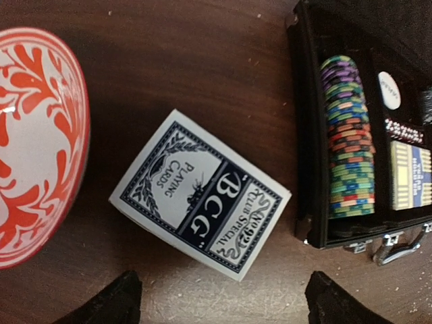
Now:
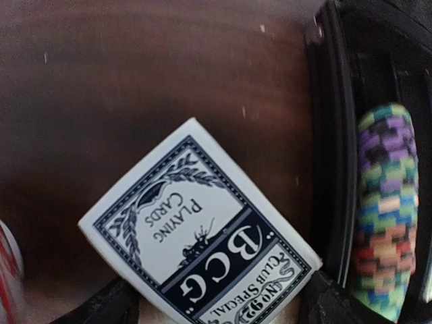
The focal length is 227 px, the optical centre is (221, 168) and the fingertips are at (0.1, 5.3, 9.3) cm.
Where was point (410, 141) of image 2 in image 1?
[356, 76]
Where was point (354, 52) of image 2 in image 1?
[318, 34]
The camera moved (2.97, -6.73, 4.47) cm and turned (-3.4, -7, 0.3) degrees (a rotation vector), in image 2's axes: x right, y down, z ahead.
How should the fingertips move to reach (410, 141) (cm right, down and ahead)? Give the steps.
In image 1: (356, 76)
Lens distortion: too large to triangulate
Depth ≈ 8.1 cm
Right of the camera ≈ 8.9 cm
Down from the camera ≈ -1.3 cm
From the fingertips = (right, down, depth) − fingertips = (8.9, -1.3, 8.1) − (0.1, 5.3, 9.3) = (8.8, -6.6, -1.2) cm
Between the fingers? no
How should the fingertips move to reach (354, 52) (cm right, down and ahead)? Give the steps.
In image 1: (318, 34)
Lens distortion: too large to triangulate
Depth ≈ 11.5 cm
Right of the camera ≈ 8.4 cm
Down from the camera ≈ -7.3 cm
From the fingertips = (right, down, depth) − fingertips = (8.4, -7.3, 11.5) − (0.1, 5.3, 9.3) = (8.3, -12.6, 2.2) cm
Between the fingers? no
